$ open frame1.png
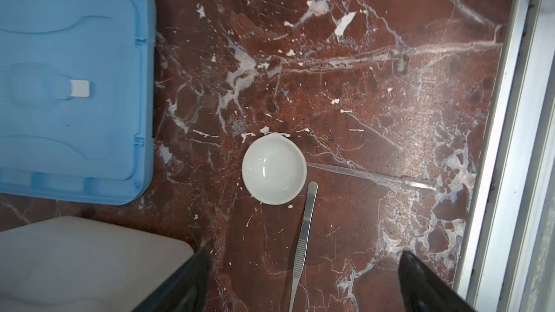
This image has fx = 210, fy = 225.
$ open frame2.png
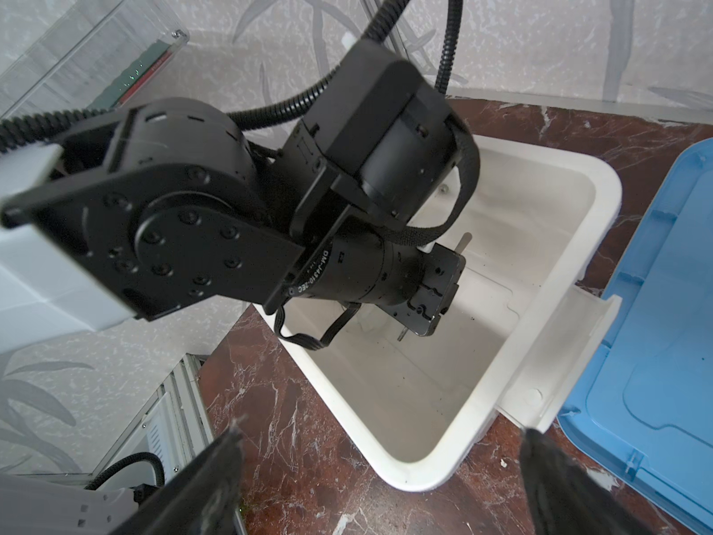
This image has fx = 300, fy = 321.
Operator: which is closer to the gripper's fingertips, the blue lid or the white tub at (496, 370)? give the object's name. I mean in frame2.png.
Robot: the white tub
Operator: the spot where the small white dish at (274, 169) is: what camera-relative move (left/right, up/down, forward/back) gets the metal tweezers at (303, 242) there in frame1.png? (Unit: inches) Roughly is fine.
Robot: 1 inch to the left; 3 inches up; 1 inch back
